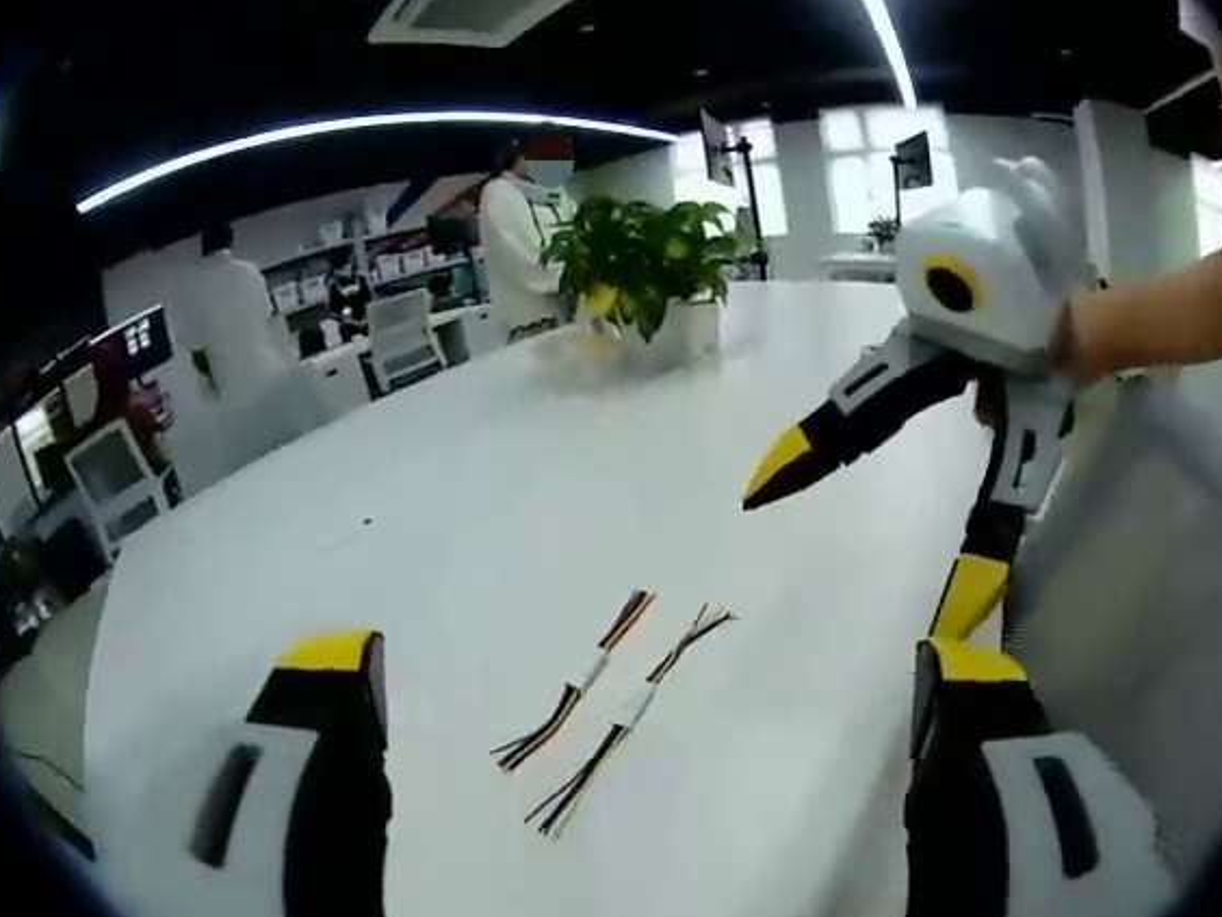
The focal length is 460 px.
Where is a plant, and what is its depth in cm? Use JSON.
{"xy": [631, 259], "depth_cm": 72.6}
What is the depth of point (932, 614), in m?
0.25
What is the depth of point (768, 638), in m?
0.26
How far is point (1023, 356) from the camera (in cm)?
14.2
